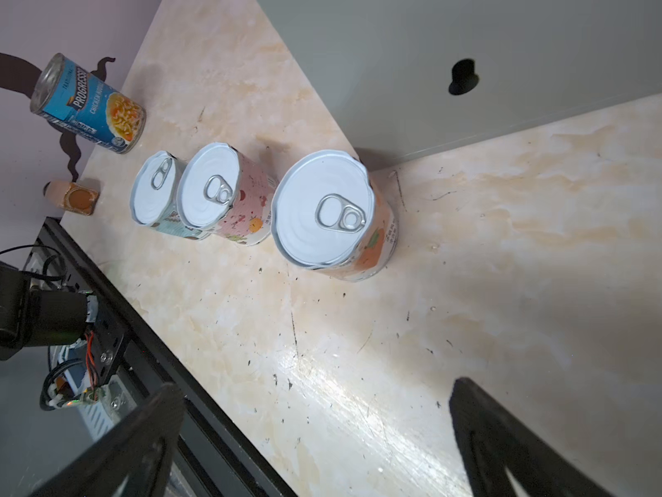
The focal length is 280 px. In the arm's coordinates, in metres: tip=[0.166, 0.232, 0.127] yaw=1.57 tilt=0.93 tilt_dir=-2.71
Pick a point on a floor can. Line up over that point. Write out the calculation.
Floor can: at (336, 228)
Going straight down, the gripper lands at: (396, 367)
Gap right in the image: about -0.012 m
Gap up in the image: about 0.076 m
Image right, in the arm's axes = (cos(yaw), sin(yaw)) = (cos(1.57), sin(1.57)) = (0.001, 1.000)
Image up, in the arm's axes = (-sin(yaw), cos(yaw)) = (-1.000, 0.001)
Move = gap right * image right + gap up * image up = -0.012 * (0.001, 1.000) + 0.076 * (-1.000, 0.001) = (-0.076, -0.012) m
Goal = tip + move = (0.166, 0.232) + (-0.076, -0.012) = (0.090, 0.220) m
Distance to move = sqrt((-0.076)^2 + (-0.012)^2) = 0.077 m
Already lined up (within 0.02 m)? 0.077 >= 0.02, so no
